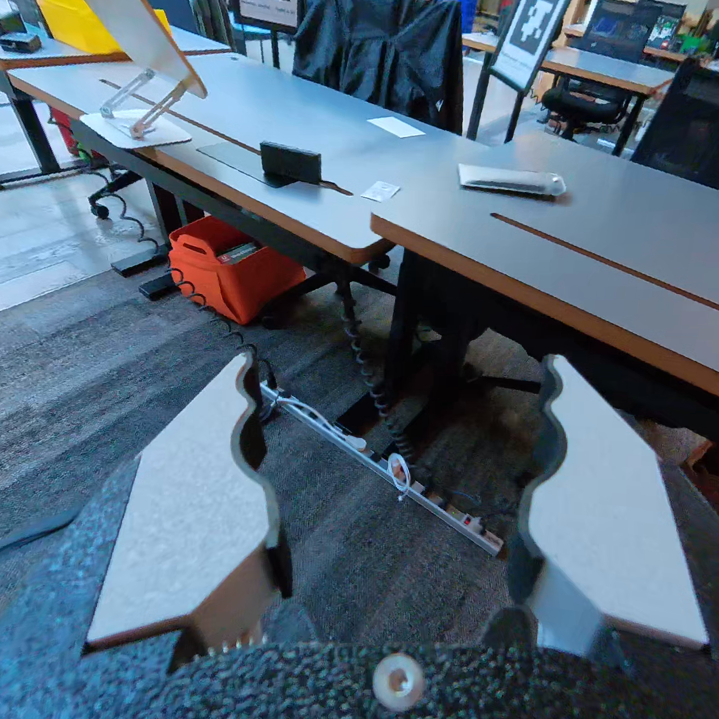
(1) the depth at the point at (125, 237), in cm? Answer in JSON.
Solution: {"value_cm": 213.9}
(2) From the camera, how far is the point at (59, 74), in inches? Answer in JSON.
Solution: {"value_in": 52.5}
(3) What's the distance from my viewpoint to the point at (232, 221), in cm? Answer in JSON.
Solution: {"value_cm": 106.3}
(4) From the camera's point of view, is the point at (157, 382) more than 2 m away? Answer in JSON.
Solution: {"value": false}
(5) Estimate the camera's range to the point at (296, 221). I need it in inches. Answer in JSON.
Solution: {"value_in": 33.1}
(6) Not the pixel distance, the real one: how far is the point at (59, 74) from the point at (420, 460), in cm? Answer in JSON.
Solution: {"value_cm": 150.9}
